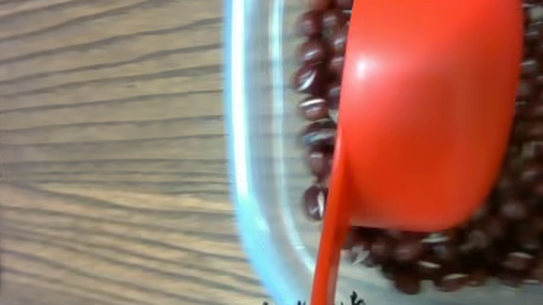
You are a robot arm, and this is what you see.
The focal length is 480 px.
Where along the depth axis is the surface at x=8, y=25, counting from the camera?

23.3 cm

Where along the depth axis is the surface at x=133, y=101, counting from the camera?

20.7 cm

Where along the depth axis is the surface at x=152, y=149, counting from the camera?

20.6 cm

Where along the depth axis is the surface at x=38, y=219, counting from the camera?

23.8 cm

